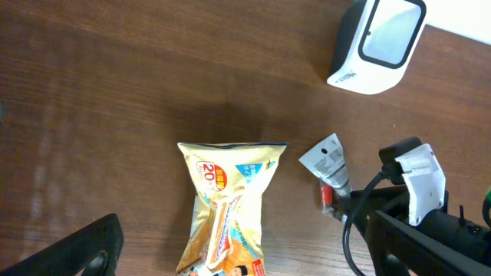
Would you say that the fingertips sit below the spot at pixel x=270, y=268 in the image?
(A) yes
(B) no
B
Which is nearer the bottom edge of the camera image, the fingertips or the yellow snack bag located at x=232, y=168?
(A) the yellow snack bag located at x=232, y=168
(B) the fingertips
B
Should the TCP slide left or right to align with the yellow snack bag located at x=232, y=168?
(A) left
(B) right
A
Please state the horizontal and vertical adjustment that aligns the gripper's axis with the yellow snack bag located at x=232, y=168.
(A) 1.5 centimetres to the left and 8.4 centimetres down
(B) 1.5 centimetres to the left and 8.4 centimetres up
A
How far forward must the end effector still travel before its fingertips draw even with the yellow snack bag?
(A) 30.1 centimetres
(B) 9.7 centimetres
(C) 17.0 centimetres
C
